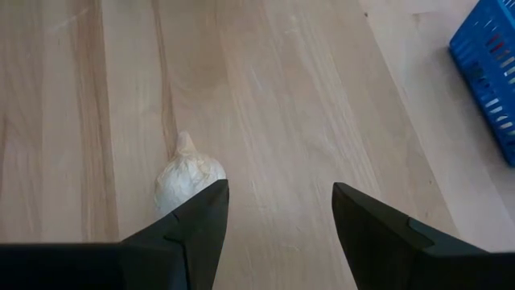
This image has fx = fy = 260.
From the wrist cam's viewpoint, getting the tool on the blue basket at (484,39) means going up.
Laterally, the whitish garlic bulb lies away from the gripper tips by 4.7 cm left.
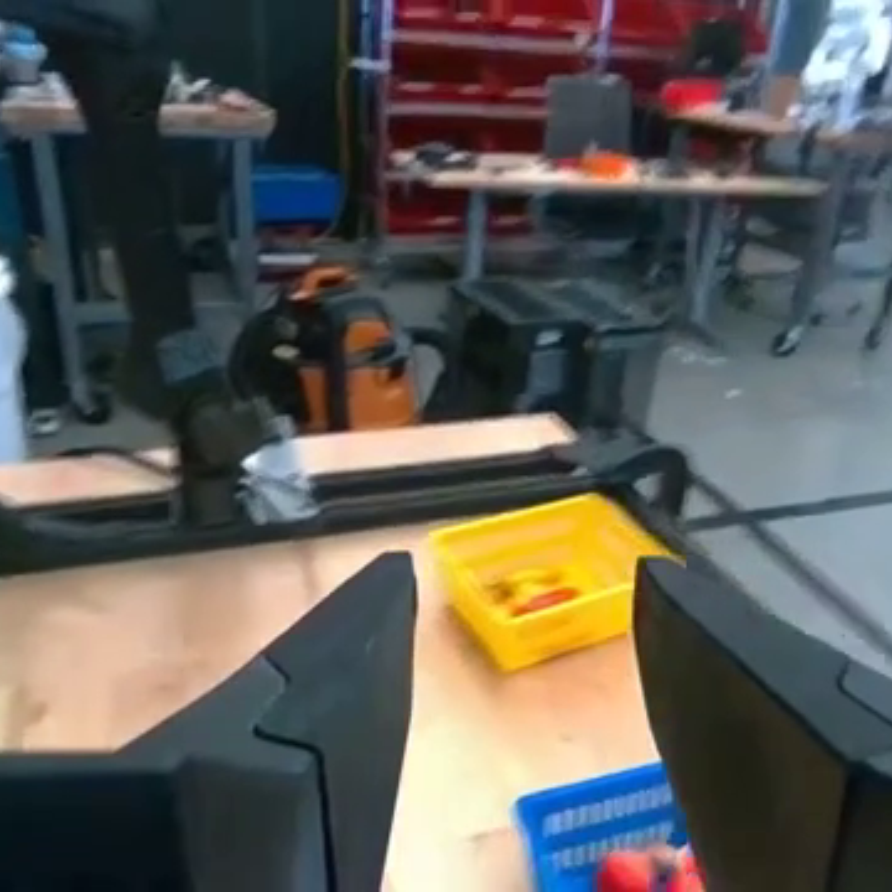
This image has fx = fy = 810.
From the wrist cam's viewpoint, getting the tool on the blue basket at (600,816) means going down.
Laterally, the blue basket at (600,816) lies away from the gripper tips by 6.5 cm right.
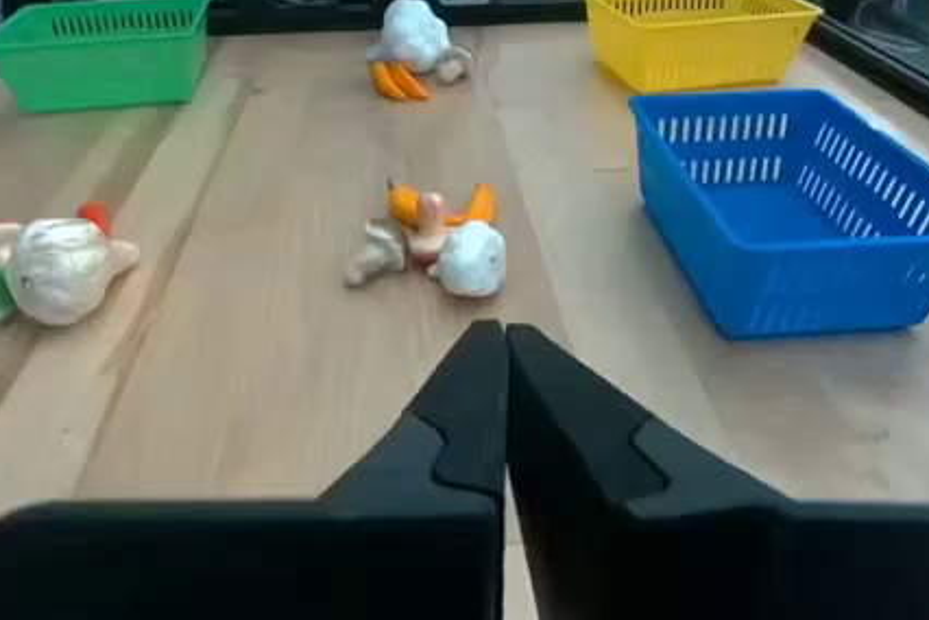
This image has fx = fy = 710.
Laterally, the blue basket at (831,219) lies away from the gripper tips by 19.6 cm right.
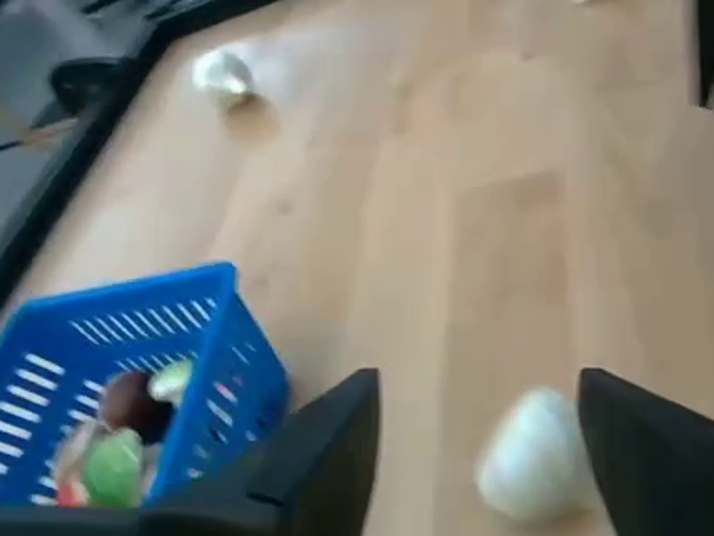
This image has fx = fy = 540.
Laterally, the blue basket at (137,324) lies away from the gripper tips by 12.9 cm left.
